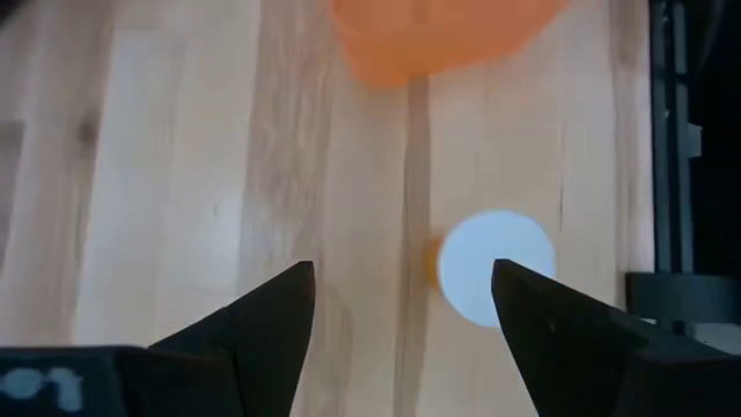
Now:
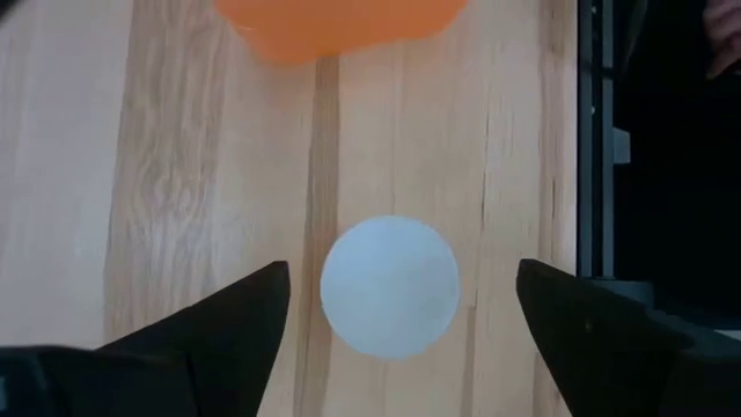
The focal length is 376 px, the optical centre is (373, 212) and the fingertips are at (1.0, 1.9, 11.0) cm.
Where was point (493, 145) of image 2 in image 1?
[570, 151]
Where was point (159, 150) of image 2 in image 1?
[279, 160]
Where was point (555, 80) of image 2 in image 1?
[627, 89]
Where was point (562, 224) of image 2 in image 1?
[638, 222]
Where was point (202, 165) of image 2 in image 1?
[314, 173]
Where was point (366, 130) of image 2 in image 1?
[453, 142]
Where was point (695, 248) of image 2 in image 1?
out of view
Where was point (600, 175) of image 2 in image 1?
[675, 173]
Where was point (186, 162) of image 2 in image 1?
[301, 171]
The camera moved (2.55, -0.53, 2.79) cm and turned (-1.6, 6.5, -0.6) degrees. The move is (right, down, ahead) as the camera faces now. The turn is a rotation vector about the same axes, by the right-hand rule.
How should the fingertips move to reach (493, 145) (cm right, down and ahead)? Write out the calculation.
Same point in image 1: (570, 151)
Lens distortion: small
Without the rotation = (570, 151) rotated by (1.6, -6.5, 0.6) degrees = (520, 145)
Shift in x = 520 − 493 = 27 px
Pixels from centre = 520 − 373 = 147 px
Depth = (focal length × move right − pixels from centre × move ahead) / shift = (376 × 2.55 − 147 × 2.79) / 27 = (958.8 − 410.13) / 27 = 548.67 / 27 = 20.3 cm
Right of the camera = (x − centre x) × depth / focal length = (493 − 373) × 20.3 / 376 = 6.5 cm
Down from the camera = (y − centre y) × depth / focal length = (145 − 212) × 20.3 / 376 = -3.6 cm
Offset = (right, down, depth) − fingertips = (6.5, -3.6, 20.3) − (1.0, 1.9, 11.0) = (5.5, -5.5, 9.3) cm
Between the fingers? no
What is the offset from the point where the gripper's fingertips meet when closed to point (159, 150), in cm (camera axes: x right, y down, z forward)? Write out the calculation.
Same point in image 1: (279, 160)
Lens distortion: small
Without the rotation = (279, 160) rotated by (1.6, -6.5, 0.6) degrees = (232, 146)
Shift in x = 232 − 159 = 73 px
Pixels from centre = 232 − 373 = -141 px
Depth = (focal length × move right − pixels from centre × move ahead) / shift = (376 × 2.55 − (-141) × 2.79) / 73 = (958.8 − (-393.39)) / 73 = 1352.19 / 73 = 18.5 cm
Right of the camera ≈ -10.7 cm
Down from the camera ≈ -3.1 cm
Offset = (right, down, depth) − fingertips = (-10.7, -3.1, 18.5) − (1.0, 1.9, 11.0) = (-11.7, -5.0, 7.5) cm
Between the fingers? no
